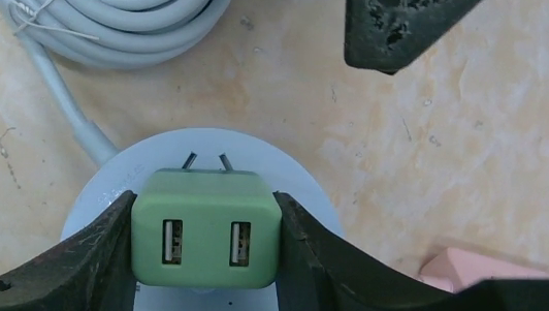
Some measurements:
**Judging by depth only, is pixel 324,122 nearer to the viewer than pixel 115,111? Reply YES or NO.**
NO

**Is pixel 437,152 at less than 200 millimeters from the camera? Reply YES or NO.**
NO

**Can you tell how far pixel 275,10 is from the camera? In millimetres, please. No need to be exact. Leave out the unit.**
233

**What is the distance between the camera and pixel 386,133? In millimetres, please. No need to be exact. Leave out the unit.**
276

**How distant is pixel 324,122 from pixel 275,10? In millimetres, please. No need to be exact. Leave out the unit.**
67

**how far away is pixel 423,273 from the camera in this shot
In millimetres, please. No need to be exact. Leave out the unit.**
298

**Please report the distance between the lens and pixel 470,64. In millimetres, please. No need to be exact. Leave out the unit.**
299

